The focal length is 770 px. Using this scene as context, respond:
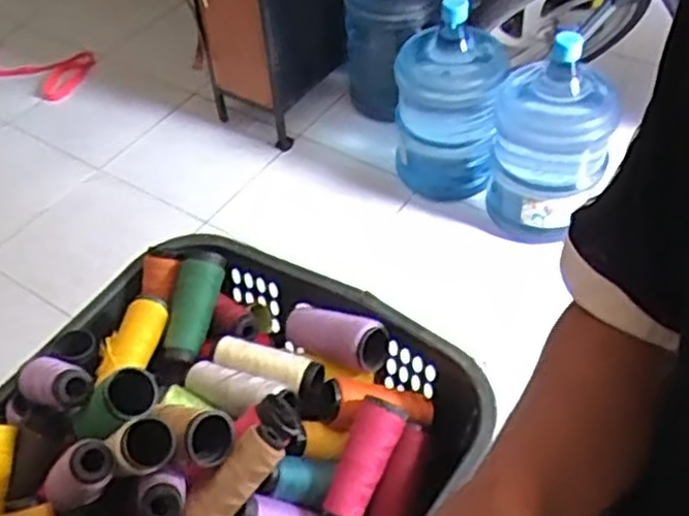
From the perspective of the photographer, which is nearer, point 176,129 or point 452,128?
point 452,128

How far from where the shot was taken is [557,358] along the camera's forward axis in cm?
40.3

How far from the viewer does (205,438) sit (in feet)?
2.069

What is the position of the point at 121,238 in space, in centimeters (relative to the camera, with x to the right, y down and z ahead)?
(-54.3, -4.7, 187.8)

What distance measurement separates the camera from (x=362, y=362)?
2.480 feet

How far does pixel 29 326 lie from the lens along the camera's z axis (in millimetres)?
1758

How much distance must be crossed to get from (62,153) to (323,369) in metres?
1.649

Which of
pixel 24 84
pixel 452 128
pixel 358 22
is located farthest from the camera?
pixel 24 84

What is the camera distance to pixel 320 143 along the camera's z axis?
2.102 metres

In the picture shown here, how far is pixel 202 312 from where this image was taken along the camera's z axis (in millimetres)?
784

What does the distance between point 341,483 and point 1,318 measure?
1319 millimetres

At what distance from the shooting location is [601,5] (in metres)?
1.914

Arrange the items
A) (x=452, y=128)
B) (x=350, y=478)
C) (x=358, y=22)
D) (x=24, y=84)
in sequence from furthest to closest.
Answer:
1. (x=24, y=84)
2. (x=358, y=22)
3. (x=452, y=128)
4. (x=350, y=478)

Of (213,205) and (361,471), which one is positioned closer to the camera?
(361,471)

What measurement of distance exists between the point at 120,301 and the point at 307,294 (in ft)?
0.641

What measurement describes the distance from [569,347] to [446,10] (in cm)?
138.2

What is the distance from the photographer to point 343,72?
2179 mm

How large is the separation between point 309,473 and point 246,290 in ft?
0.798

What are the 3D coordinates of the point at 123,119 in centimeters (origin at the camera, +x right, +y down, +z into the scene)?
(-64.5, -40.5, 224.8)

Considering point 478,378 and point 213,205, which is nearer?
point 478,378

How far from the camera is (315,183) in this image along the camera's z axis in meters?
2.029

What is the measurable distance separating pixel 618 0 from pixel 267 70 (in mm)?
910

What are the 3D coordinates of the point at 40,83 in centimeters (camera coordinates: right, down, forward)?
(-90.8, -52.4, 230.4)
